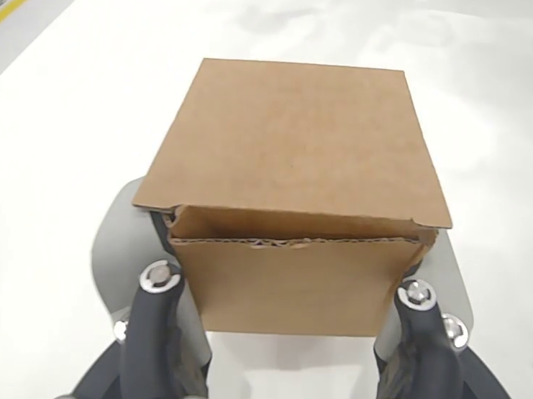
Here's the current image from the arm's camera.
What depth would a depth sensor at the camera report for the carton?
10.5 cm
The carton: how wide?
8.4 cm
